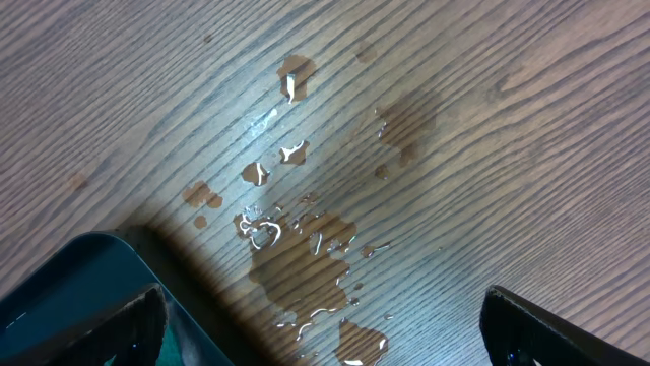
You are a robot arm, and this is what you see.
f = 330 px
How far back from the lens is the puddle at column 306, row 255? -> 233 millimetres
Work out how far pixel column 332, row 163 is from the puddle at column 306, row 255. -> 68 millimetres
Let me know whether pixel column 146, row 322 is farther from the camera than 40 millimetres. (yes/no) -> yes
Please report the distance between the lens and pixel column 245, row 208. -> 229 millimetres
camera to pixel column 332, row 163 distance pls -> 226 millimetres
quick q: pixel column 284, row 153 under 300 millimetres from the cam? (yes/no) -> yes
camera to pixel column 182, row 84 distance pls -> 219 millimetres
